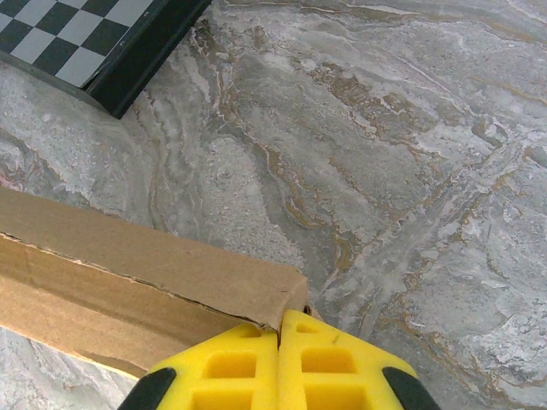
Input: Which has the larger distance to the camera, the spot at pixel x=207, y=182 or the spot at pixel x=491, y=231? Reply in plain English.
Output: The spot at pixel x=207, y=182, it's more distant.
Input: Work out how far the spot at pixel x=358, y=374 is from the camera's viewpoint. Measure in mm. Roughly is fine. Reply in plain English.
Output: Roughly 61 mm.
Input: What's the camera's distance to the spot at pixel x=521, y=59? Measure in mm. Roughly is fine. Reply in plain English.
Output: Close to 275 mm.
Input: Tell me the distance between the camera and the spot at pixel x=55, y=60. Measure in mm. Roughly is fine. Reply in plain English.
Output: 335 mm from the camera.
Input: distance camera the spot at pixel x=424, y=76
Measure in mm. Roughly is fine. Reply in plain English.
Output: About 288 mm.
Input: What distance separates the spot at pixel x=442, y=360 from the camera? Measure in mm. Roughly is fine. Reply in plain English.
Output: It's about 214 mm away.
